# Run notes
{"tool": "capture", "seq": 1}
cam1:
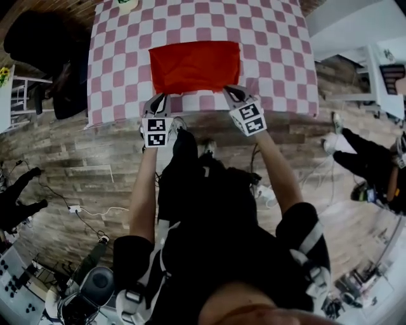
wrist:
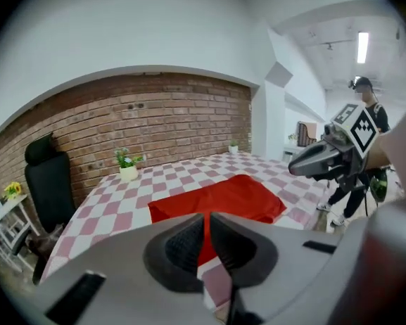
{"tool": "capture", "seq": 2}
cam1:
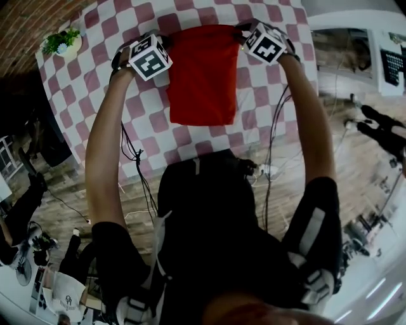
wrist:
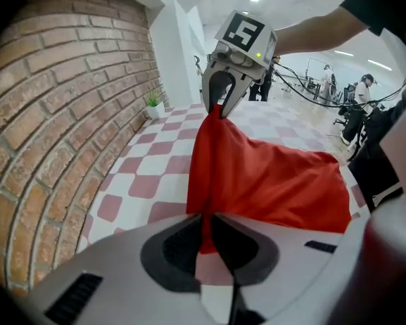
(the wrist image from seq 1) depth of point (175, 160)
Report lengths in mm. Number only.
832
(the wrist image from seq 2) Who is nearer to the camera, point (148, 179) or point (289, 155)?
point (289, 155)
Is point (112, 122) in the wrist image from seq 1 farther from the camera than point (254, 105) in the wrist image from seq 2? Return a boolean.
true
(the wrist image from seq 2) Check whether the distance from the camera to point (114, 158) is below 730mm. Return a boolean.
true
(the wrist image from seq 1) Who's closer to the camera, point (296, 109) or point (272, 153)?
point (272, 153)
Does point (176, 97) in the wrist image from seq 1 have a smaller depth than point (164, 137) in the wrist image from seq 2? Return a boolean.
false
